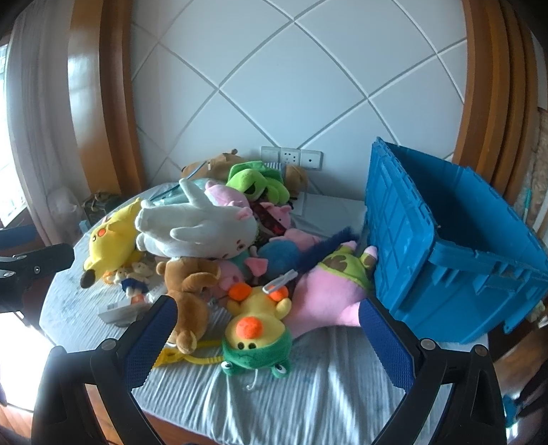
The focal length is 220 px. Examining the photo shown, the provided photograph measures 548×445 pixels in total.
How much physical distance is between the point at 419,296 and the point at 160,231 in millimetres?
434

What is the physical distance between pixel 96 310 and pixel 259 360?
0.452 meters

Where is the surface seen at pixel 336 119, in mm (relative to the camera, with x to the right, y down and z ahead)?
(247, -407, 776)

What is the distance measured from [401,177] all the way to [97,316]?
76.3cm

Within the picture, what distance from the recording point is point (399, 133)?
0.748 m

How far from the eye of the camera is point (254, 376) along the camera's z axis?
332 mm

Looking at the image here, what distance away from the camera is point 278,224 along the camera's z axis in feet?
2.012

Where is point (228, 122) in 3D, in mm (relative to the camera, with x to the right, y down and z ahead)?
(-188, -425, 847)

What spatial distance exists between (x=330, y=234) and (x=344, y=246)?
7.92 inches

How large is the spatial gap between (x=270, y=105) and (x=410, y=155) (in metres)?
0.558

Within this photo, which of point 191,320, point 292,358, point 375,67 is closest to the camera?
point 191,320

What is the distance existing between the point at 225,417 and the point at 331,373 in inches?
8.42

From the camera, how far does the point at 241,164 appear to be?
0.695 meters

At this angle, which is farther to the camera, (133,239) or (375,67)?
(375,67)

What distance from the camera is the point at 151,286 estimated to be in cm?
49.2

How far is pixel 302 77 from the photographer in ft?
2.304

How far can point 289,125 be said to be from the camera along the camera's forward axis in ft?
2.696

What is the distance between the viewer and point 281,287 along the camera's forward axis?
0.399 m

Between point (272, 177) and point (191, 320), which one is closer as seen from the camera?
point (191, 320)

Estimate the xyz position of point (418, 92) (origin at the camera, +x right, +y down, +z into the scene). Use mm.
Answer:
(582, -528, 628)

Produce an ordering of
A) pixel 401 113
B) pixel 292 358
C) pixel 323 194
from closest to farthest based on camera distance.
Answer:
1. pixel 292 358
2. pixel 401 113
3. pixel 323 194

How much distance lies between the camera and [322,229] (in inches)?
28.11

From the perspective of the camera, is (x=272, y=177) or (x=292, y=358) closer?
(x=292, y=358)
